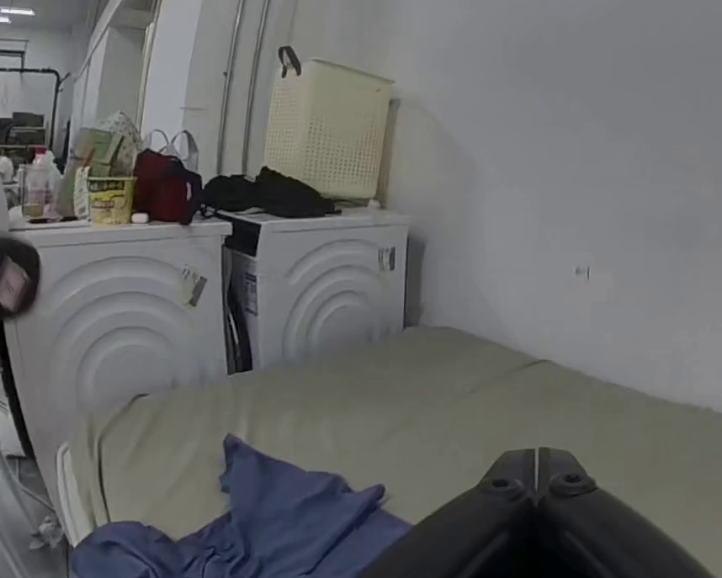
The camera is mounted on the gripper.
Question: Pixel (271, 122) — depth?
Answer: Depth: 166.3 centimeters.

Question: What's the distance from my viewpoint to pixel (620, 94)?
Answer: Around 108.2 centimeters.

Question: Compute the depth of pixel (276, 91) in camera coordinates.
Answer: Roughly 163.5 centimeters from the viewpoint.

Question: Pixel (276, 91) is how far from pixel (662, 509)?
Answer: 166.9 centimeters

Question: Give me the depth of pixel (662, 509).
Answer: It's about 59.8 centimeters away.

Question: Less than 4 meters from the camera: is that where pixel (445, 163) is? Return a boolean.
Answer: True

